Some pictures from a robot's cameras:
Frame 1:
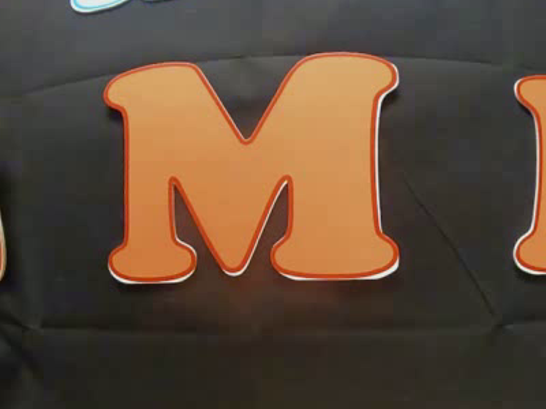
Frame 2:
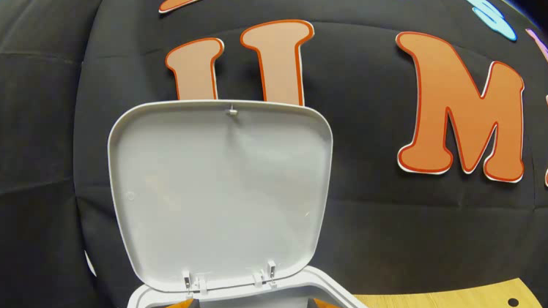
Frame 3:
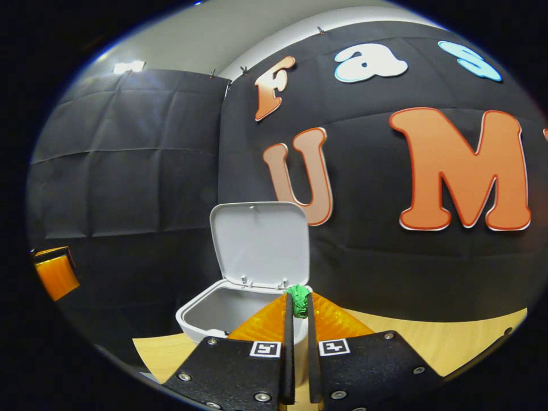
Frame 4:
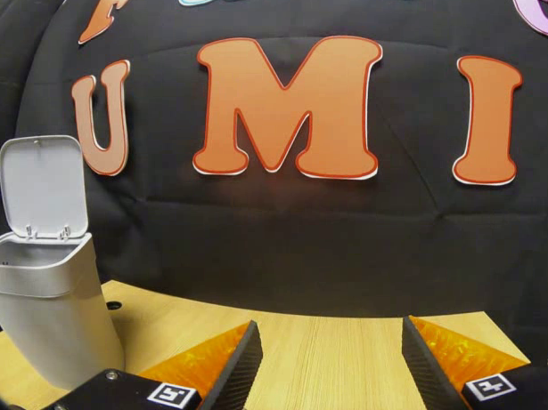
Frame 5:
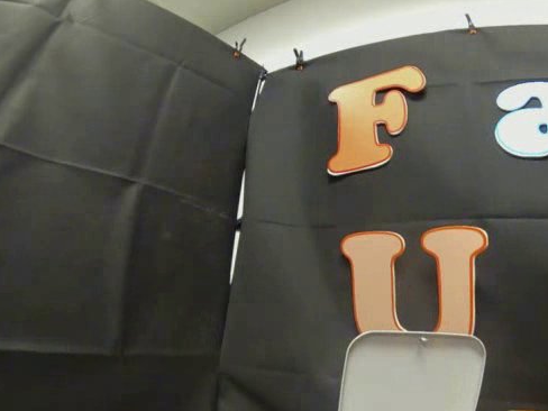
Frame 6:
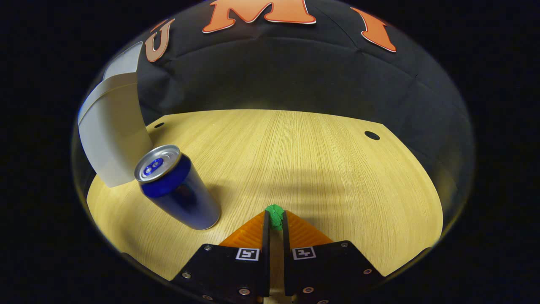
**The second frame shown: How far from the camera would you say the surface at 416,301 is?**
18.0 inches.

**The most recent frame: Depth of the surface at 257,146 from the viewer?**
11.5 inches.

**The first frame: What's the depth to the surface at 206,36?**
21.5 inches.

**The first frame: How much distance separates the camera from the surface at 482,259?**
19.2 inches.

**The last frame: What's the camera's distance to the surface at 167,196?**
3.3 inches.

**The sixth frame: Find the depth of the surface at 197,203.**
4.6 inches.

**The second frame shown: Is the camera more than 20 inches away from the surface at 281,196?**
No.

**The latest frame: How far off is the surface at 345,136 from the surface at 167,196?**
15.5 inches.

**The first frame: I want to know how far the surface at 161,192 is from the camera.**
21.0 inches.

